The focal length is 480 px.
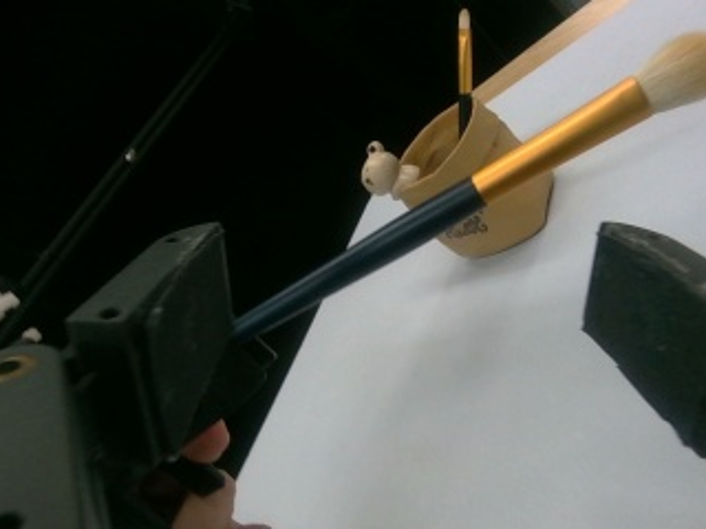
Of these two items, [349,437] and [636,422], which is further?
[349,437]

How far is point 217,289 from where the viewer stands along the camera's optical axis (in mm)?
97

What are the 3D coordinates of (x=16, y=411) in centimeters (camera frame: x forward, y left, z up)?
(5.7, 3.9, -1.7)

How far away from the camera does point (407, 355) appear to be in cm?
33.9

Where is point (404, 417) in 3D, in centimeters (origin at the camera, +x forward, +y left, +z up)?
(30.0, -3.3, -9.6)

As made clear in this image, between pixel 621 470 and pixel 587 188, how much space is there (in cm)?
16.1

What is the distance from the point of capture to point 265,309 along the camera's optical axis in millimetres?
127

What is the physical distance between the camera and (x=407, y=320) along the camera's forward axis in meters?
0.367

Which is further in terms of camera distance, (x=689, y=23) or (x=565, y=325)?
(x=689, y=23)

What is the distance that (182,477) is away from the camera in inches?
7.03

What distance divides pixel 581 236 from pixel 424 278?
0.146 meters

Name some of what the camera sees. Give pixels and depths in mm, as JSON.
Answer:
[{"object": "makeup brush", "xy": [526, 148], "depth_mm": 93}]

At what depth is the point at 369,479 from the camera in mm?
296

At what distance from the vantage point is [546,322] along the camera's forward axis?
0.241m

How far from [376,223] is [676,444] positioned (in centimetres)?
40.9

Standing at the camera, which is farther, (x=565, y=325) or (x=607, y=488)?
(x=565, y=325)

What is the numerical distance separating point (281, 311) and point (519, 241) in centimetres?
20.8

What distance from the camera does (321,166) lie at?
1246 mm
